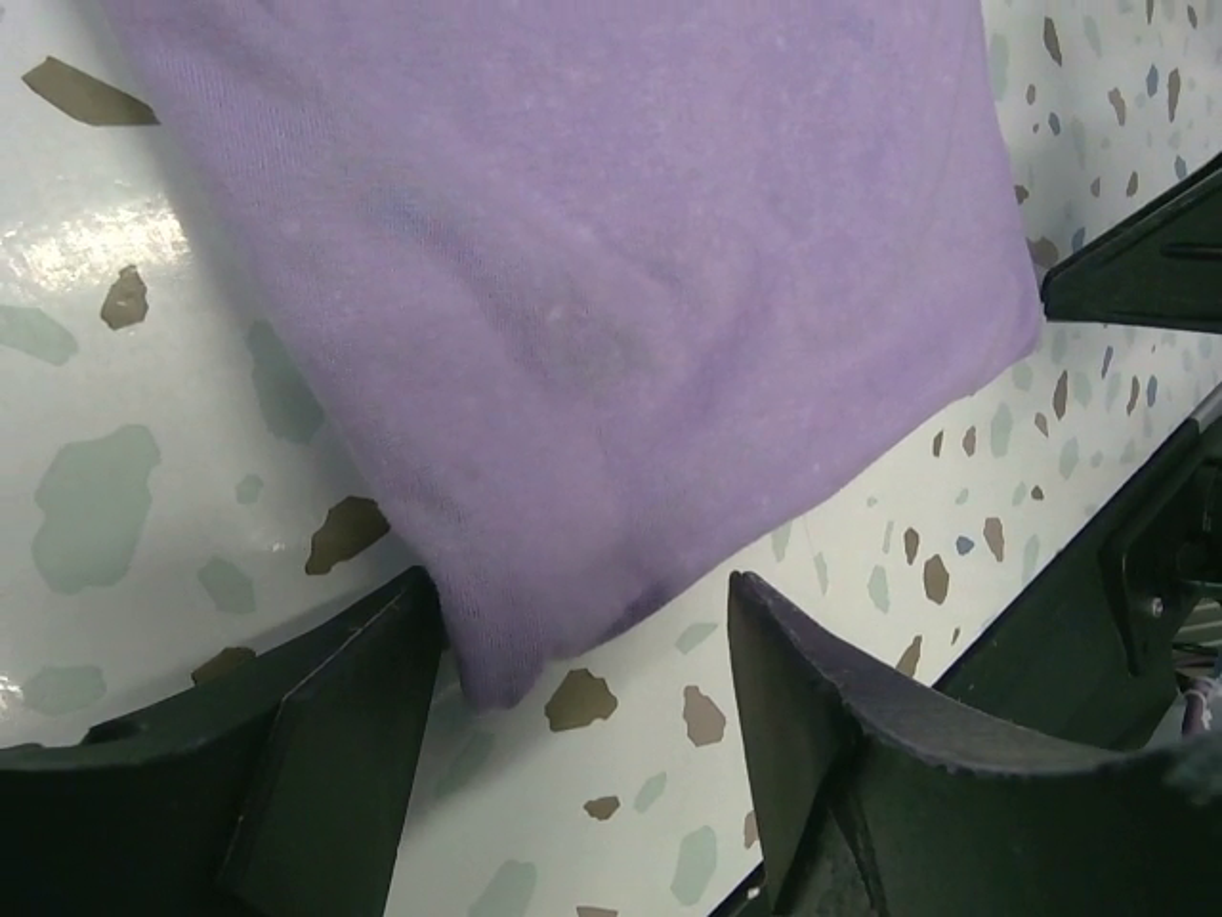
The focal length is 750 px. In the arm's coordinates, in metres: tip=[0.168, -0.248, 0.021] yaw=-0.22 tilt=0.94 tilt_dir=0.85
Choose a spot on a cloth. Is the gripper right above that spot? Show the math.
Cloth: pixel (621, 272)
Going straight down, the gripper lands at: (559, 579)
Error right in the picture ~ 0.017 m
Error up in the picture ~ 0.066 m
Picture right, in the arm's axes = (cos(yaw), sin(yaw)) = (cos(-0.22), sin(-0.22)) = (0.976, -0.218)
Picture up, in the arm's axes = (-sin(yaw), cos(yaw)) = (0.218, 0.976)
Move = error right * picture right + error up * picture up = 0.017 * (0.976, -0.218) + 0.066 * (0.218, 0.976) = (0.031, 0.061) m
New position = tip + move = (0.168, -0.248) + (0.031, 0.061) = (0.199, -0.187) m
Length of the move = sqrt(0.031**2 + 0.061**2) = 0.068 m
Lined up (within 0.02 m)? 0.068 >= 0.02, so no
